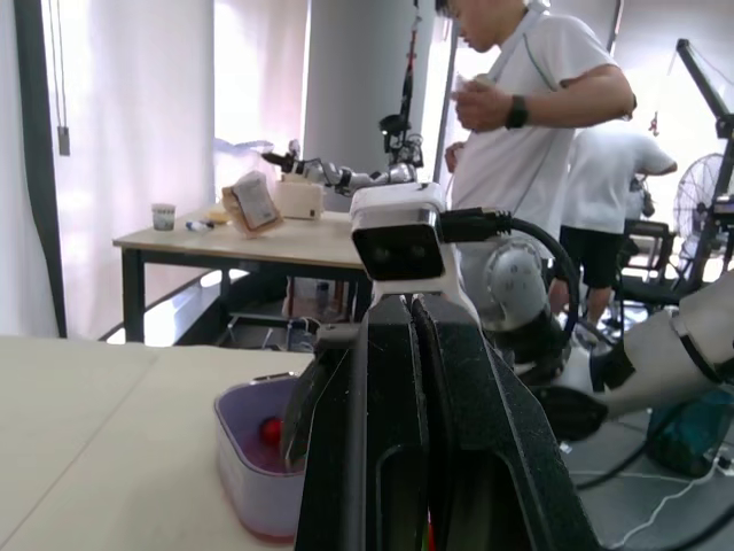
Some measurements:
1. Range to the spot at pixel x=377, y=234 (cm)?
21.9
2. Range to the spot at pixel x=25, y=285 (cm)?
103.5
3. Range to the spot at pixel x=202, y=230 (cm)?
146.6
